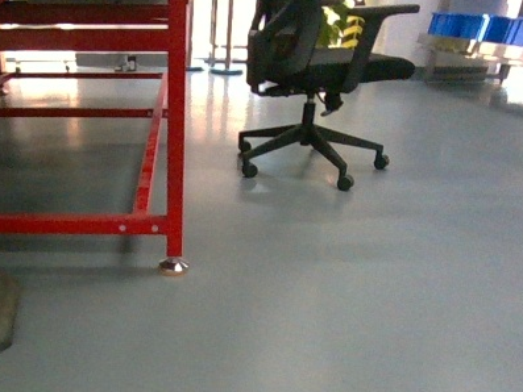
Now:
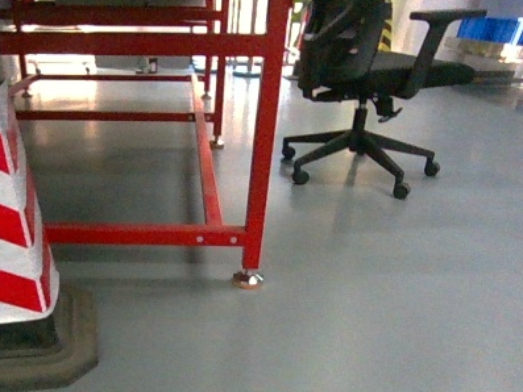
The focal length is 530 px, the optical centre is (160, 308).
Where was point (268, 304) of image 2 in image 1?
[192, 291]
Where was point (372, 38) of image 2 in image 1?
[310, 34]
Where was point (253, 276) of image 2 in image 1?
[178, 264]
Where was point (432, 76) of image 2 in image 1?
[370, 71]
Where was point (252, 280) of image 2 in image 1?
[177, 268]
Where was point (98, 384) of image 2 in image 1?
[7, 364]
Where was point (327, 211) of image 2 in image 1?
[270, 202]
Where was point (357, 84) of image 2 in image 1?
[298, 79]
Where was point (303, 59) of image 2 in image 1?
[250, 55]
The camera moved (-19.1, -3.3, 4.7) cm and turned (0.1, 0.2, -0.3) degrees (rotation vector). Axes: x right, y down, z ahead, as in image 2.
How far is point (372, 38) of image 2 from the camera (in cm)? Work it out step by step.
In image 1: (310, 34)
Lens distortion: small
With the camera's turn undone = (310, 34) rotated by (-0.1, -0.2, 0.3) degrees = (309, 36)
Shift in x = 309 - 372 = -63 px
Pixels from centre = 309 - 160 = 149 px
Depth = (focal length × move right - pixels from centre × move ahead) / shift = (530 × (-19.1) - 149 × 4.7) / (-63) = (-10123 - 700.3) / (-63) = -10823.3 / (-63) = 171.8 cm
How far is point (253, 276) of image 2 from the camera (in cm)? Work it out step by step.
In image 1: (178, 264)
Lens distortion: small
With the camera's turn undone = (178, 264) rotated by (-0.1, -0.2, 0.3) degrees = (176, 265)
Shift in x = 176 - 253 = -77 px
Pixels from centre = 176 - 160 = 16 px
Depth = (focal length × move right - pixels from centre × move ahead) / shift = (530 × (-19.1) - 16 × 4.7) / (-77) = (-10123 - 75.2) / (-77) = -10198.2 / (-77) = 132.4 cm
